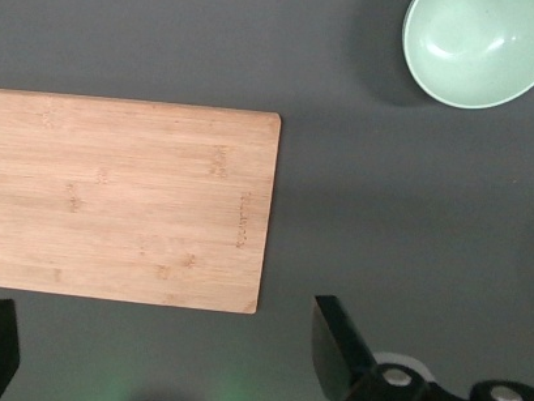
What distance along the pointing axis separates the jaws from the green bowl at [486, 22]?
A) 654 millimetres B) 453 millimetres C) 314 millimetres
C)
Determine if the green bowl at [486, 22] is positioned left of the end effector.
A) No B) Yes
A)
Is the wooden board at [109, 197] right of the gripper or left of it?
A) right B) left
B)
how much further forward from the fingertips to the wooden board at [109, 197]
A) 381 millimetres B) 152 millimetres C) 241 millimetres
A)
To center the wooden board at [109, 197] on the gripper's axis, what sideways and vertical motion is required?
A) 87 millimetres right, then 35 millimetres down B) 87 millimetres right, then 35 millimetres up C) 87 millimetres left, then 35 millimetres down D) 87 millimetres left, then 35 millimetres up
C)
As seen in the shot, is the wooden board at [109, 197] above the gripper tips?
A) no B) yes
B)
